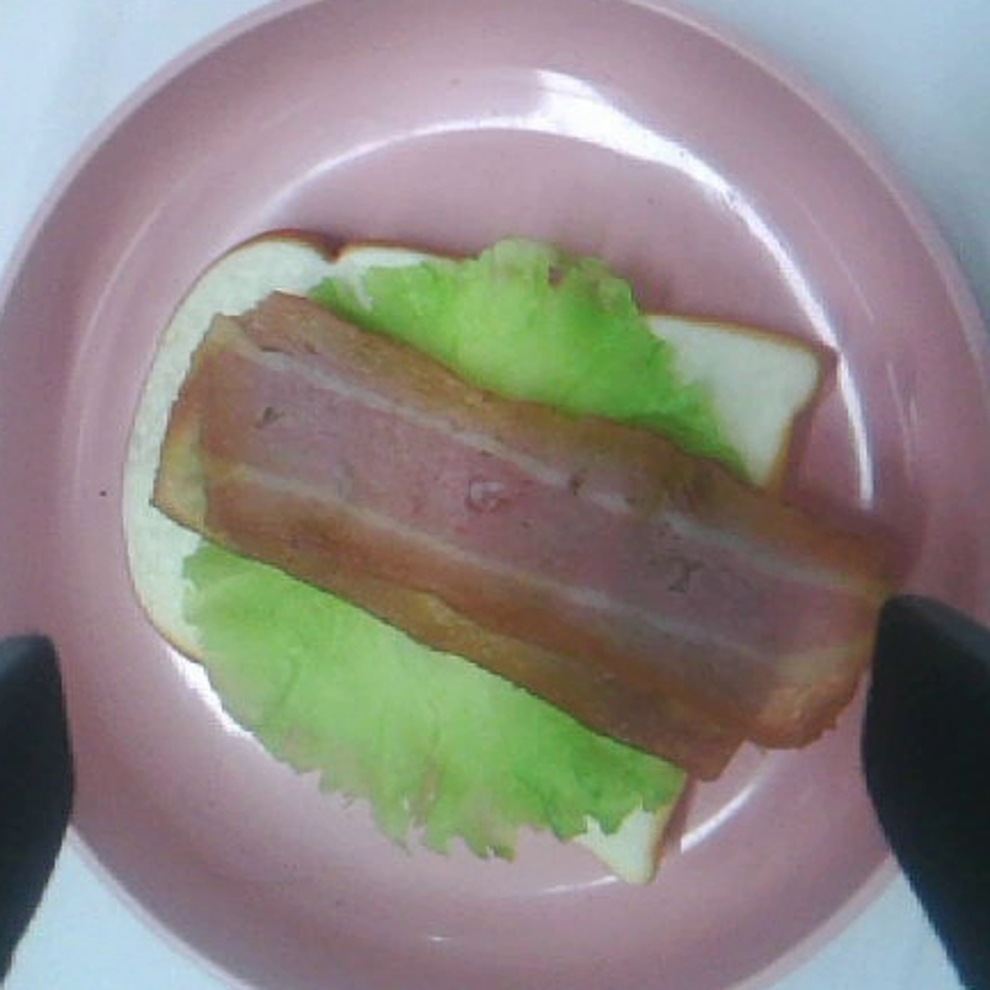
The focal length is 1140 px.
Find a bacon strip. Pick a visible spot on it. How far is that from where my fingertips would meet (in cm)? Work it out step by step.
Where the fingertips would meet: pixel (447, 698), depth ≈ 12.0 cm
Bacon strip: pixel (611, 570), depth ≈ 21.3 cm
Forward = object depth − fingertip depth = 21.3 − 12.0 = 9.3 cm
Right of the fingertips ≈ 3.1 cm
Down from the fingertips ≈ 0.0 cm
Straight-line distance = √(forward² + right² + down²) = √(9.3² + 3.1² + 0.0²) = 9.8 cm
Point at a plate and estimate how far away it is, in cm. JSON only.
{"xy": [442, 106], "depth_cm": 24.5}
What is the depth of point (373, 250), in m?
0.234
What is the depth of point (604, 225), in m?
0.239
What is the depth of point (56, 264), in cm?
24.5
